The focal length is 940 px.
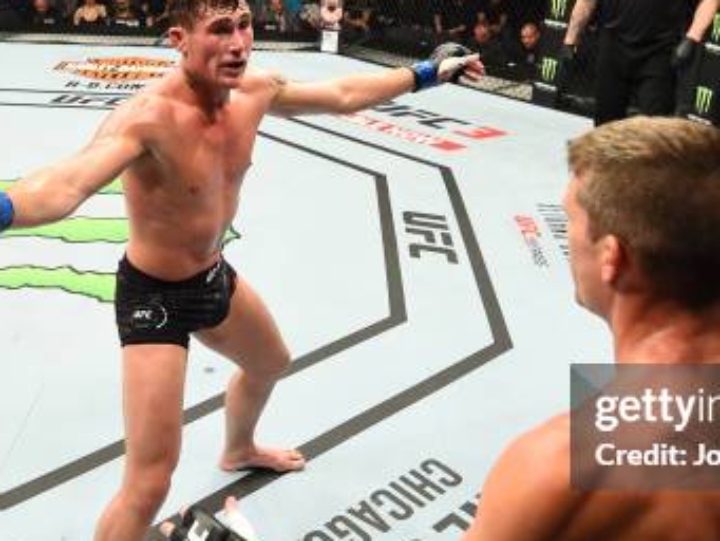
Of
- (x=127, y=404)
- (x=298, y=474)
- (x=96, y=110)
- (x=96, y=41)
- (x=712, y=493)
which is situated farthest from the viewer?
(x=96, y=41)

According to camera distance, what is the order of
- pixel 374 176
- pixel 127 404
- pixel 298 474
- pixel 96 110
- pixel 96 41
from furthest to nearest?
pixel 96 41
pixel 96 110
pixel 374 176
pixel 298 474
pixel 127 404

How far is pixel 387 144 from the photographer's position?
223 inches

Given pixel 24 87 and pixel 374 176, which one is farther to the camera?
pixel 24 87

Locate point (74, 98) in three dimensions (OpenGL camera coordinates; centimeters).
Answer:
(-188, 115, -650)

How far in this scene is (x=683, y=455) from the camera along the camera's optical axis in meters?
0.94

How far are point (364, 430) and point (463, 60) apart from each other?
1199 mm

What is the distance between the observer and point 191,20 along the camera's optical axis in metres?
2.09

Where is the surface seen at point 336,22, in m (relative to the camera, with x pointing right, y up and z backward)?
(-0.19, 2.09, -8.00)

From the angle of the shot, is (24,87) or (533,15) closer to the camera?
(24,87)

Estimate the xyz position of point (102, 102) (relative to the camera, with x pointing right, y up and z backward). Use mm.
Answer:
(-1680, 1104, -6410)

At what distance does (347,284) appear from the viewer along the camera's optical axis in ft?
12.9

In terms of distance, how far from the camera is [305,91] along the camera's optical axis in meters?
2.51

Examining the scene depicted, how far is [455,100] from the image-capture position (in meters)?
6.83

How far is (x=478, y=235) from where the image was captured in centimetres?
444

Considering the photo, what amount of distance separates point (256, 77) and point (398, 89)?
0.55 m

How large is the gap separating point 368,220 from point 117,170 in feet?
8.82

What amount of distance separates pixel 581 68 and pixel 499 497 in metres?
6.65

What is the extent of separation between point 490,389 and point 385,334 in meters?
0.51

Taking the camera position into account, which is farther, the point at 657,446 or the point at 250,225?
the point at 250,225

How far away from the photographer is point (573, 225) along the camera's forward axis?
105 cm

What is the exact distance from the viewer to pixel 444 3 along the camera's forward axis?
29.3 feet

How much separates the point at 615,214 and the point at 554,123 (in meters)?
5.51
